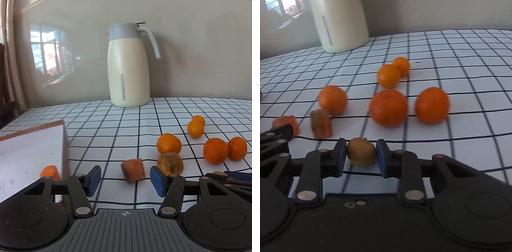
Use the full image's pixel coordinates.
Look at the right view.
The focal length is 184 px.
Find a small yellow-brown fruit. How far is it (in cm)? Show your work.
Pixel: (361, 152)
Edges: (361, 137), (361, 167)
Apparent size = 167 - 137 = 30 px
True size ≈ 2.2 cm
Distance from the camera = focal length × true size / apparent size = 184 × 2.2 / 30 = 13.5 cm
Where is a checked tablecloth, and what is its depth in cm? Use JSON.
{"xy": [475, 85], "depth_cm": 22.4}
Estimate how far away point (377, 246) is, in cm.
3.6
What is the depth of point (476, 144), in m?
0.149
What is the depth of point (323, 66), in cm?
40.8
